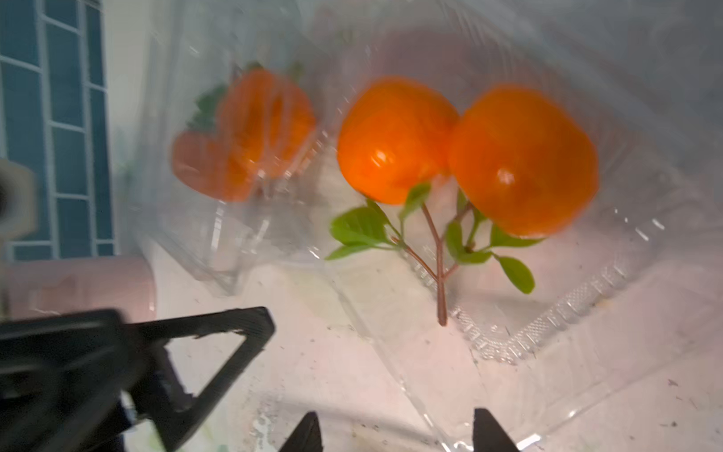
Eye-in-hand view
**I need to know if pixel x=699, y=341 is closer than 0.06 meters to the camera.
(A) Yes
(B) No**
(B)

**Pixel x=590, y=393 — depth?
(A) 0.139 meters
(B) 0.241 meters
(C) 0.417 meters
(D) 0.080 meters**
(A)

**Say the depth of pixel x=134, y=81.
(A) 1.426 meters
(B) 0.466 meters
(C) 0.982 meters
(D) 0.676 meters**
(B)

